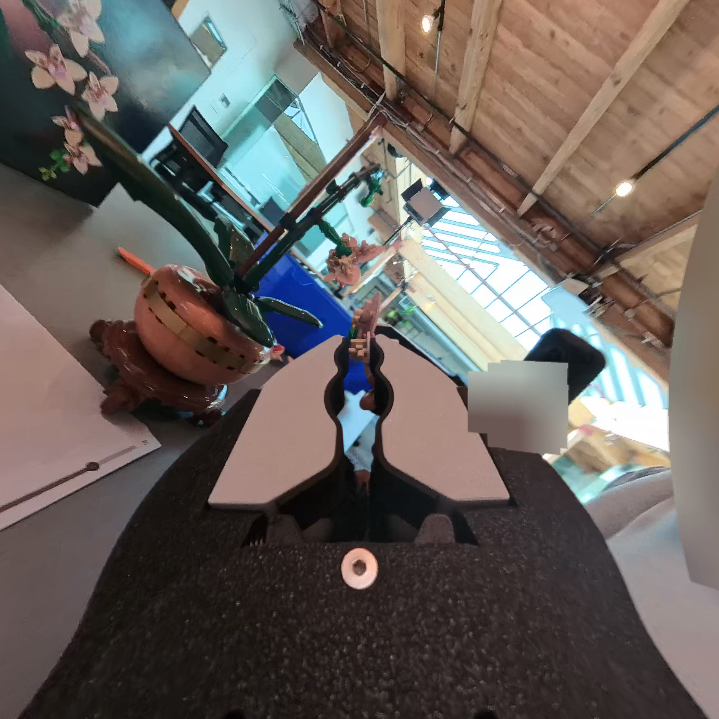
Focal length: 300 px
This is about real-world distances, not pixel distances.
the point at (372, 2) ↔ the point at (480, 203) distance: 2.63 m
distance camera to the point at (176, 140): 2.18 m
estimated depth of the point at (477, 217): 4.24 m
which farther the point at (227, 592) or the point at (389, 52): the point at (389, 52)
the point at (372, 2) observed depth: 3.55 m
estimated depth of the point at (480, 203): 4.16 m
